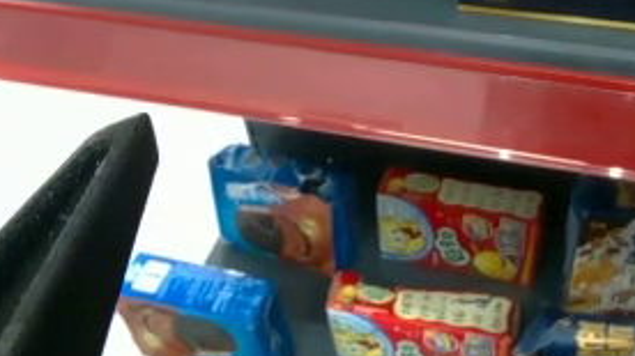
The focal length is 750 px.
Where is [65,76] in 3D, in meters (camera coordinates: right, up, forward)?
(-0.126, 0.051, 0.396)

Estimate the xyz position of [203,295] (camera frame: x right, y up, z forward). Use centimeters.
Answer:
(-8.9, -9.4, 61.6)

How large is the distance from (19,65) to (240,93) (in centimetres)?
12.6

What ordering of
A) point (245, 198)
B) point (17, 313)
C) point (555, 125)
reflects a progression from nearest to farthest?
1. point (17, 313)
2. point (555, 125)
3. point (245, 198)

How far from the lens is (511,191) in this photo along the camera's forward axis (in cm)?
64.0

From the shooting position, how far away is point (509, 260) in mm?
669

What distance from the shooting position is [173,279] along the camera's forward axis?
2.071 feet

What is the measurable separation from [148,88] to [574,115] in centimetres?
20.4

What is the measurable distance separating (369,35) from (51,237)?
0.238 metres

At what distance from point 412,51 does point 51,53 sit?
0.189m

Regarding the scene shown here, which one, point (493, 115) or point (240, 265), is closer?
point (493, 115)

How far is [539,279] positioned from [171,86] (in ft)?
1.409

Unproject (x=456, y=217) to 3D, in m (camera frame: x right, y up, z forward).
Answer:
(0.124, -0.035, 0.657)

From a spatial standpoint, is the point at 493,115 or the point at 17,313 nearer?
the point at 17,313

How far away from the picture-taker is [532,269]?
66.7 cm

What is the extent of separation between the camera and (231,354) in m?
0.639

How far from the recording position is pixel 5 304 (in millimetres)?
93

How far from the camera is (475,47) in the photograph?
30.7cm

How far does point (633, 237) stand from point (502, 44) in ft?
1.066

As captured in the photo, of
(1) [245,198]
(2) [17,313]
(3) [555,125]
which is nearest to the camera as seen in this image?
(2) [17,313]

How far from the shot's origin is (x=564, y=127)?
0.300 m

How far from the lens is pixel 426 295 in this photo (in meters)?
0.598
